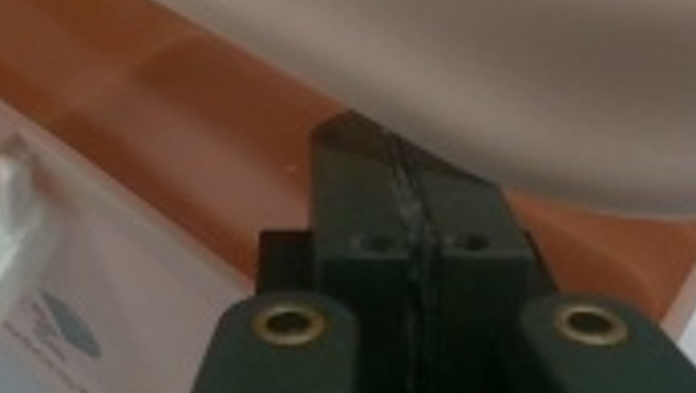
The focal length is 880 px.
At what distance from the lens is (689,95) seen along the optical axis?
0.071 m

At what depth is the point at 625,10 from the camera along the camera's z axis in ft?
0.222

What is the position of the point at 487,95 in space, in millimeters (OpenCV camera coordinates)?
(12, -9, 77)

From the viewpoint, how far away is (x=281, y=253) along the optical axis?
88mm

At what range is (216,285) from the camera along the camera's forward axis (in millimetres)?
104

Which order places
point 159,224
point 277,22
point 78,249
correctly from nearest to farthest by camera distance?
point 277,22, point 159,224, point 78,249

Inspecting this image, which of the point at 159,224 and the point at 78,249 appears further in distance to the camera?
the point at 78,249

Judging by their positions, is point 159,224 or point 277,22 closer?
point 277,22

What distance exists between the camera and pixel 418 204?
8.7 cm

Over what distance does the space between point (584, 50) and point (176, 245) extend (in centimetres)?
5.5

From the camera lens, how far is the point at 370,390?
7.9 cm

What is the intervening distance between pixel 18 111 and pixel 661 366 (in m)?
0.095

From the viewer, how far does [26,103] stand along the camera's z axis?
0.128 metres

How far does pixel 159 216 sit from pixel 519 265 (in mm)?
47

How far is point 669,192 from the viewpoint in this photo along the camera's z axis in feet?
0.248

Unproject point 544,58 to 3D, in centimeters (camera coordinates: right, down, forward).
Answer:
(1.6, -1.1, 7.2)

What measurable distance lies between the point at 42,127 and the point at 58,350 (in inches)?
3.78

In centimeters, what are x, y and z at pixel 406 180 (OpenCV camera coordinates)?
(0.6, -0.2, 9.1)

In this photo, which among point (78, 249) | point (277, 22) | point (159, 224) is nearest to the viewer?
point (277, 22)

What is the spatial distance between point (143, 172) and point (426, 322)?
50 mm

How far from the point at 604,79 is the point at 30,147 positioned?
85 mm

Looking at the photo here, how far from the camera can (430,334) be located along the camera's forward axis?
7.8cm
